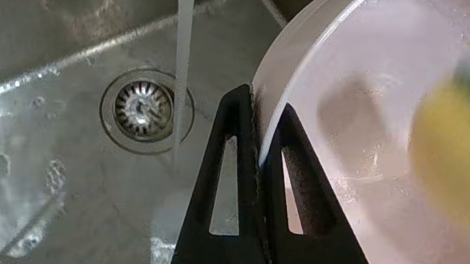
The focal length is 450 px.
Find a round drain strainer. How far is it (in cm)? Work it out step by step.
Position in the image: (139, 94)
Opposite edges: (137, 69), (137, 152)
Apparent span = 152 − 69 = 83 px
Actual span ≈ 11.0 cm
Depth = focal length × actual span / apparent span = 450 × 11.0 / 83 = 59.6 cm
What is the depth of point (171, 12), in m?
0.592
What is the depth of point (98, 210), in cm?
51.6
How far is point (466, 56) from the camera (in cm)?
17.0
